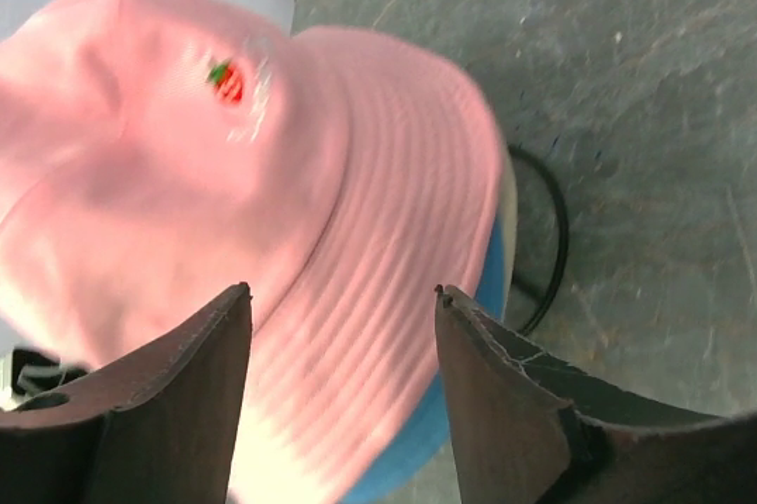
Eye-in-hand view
### Is the gripper's aim off the pink hat near [149, 151] by no more than 1.5 inches?
No.

